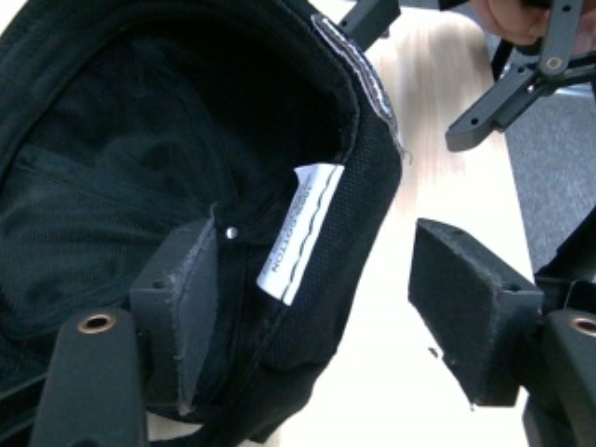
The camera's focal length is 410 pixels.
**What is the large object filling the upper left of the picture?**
It is a black cap, seen from the inside.

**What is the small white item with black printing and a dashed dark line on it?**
A fabric label

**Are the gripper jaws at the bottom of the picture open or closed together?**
Open

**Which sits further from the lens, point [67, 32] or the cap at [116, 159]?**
the cap at [116, 159]

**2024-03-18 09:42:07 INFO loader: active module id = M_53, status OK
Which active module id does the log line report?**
The active module id is M_53.

